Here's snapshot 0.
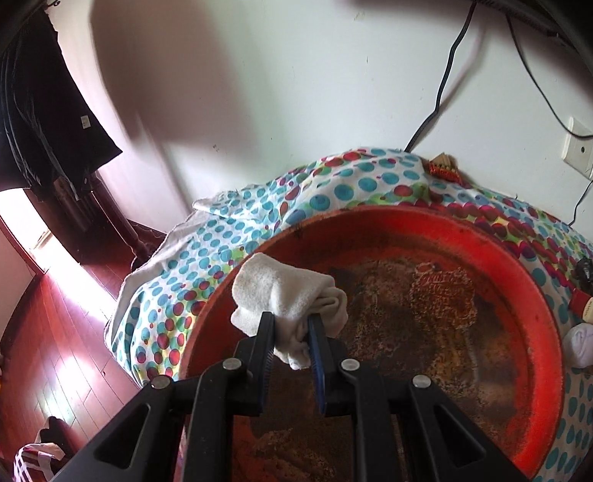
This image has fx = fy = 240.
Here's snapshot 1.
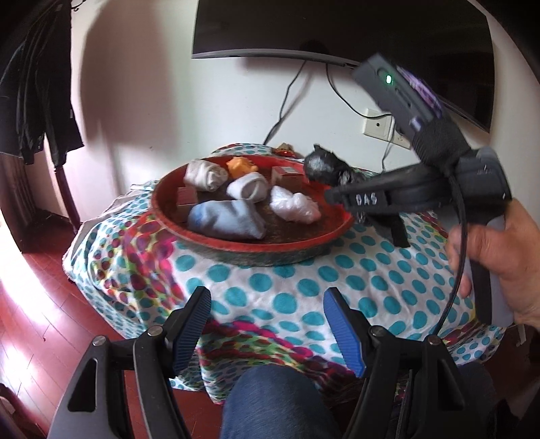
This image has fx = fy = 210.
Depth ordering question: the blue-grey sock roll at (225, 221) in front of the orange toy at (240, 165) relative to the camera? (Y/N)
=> Y
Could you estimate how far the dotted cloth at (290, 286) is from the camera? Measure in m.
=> 0.214
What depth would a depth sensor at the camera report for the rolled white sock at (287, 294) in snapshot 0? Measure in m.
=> 0.118
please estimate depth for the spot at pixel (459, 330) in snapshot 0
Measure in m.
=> 0.163
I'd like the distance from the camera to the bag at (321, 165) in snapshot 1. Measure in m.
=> 0.218
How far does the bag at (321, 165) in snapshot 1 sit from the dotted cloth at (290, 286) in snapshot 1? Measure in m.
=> 0.137
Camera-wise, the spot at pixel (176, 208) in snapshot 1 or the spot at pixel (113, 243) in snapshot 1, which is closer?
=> spot at pixel (176, 208) in snapshot 1
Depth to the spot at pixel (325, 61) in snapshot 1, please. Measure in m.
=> 0.386
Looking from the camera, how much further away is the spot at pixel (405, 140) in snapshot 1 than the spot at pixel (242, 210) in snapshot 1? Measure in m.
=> 0.265
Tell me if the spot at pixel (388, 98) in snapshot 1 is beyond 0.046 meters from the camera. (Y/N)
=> Y
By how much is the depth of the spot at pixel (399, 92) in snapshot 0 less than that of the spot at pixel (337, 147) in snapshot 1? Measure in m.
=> 0.292
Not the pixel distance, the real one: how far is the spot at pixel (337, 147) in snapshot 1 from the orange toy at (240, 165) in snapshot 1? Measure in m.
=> 0.369
